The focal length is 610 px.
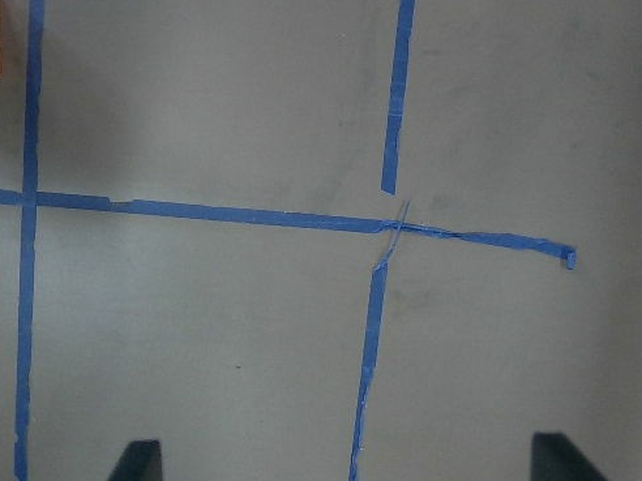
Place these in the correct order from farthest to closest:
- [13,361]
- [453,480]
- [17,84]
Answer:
1. [453,480]
2. [13,361]
3. [17,84]

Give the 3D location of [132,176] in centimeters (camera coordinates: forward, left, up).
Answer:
(40.8, 12.9, 4.4)

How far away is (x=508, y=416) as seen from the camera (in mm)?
446

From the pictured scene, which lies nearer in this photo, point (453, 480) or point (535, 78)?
point (535, 78)

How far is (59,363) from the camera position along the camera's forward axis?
425 mm

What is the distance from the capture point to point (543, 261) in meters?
0.430

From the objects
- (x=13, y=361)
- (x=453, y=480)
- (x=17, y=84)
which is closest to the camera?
(x=17, y=84)

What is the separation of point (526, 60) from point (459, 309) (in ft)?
0.575

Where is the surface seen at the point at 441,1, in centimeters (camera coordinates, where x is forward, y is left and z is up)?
(40.0, -7.9, 15.7)

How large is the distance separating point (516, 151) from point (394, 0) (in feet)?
0.427

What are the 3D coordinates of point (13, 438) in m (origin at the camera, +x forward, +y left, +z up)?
(0.432, 0.223, -0.144)

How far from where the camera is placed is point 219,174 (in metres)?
0.411

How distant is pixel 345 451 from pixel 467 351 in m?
0.115

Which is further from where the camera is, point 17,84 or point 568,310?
point 568,310

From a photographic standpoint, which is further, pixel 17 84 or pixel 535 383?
pixel 535 383

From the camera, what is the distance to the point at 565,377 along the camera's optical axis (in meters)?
0.444

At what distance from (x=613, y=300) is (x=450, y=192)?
0.462 feet

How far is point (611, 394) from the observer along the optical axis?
1.468 ft

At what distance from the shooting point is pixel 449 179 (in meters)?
0.418

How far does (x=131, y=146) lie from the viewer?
40.5 centimetres

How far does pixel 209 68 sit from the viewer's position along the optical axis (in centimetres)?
40.0

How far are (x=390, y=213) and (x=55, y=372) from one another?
263mm

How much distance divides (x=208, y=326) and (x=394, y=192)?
16.1 cm
